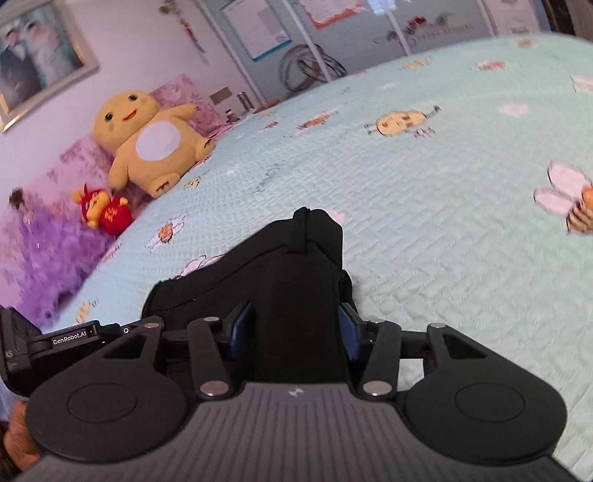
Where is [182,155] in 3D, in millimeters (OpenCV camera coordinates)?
(-531, -400, 1123)

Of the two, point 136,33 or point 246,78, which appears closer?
point 136,33

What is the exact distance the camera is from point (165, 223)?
687 millimetres

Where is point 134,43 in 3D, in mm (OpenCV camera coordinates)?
(-1146, -1394, 1269)

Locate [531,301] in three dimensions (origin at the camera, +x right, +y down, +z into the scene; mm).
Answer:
(144, 36, 124)

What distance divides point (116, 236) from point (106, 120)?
557mm

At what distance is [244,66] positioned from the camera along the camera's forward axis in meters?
2.045

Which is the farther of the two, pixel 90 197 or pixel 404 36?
pixel 404 36

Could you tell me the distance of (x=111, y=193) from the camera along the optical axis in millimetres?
1066

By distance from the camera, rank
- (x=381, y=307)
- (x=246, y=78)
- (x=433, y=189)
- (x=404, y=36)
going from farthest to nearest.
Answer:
(x=246, y=78) → (x=404, y=36) → (x=433, y=189) → (x=381, y=307)

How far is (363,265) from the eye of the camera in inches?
9.05

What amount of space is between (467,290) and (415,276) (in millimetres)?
43

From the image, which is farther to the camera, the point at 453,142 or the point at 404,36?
the point at 404,36

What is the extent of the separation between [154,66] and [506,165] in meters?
2.072

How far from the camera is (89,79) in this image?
106.9cm

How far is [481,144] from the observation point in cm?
26.0

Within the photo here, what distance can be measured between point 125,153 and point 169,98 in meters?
0.561

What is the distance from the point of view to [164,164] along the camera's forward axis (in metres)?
1.084

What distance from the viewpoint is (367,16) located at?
4.734ft

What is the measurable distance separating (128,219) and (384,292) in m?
1.135

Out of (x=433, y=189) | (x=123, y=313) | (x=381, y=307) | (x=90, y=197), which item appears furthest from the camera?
(x=90, y=197)

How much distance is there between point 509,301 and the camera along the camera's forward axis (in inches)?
5.29

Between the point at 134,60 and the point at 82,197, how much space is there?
1080mm
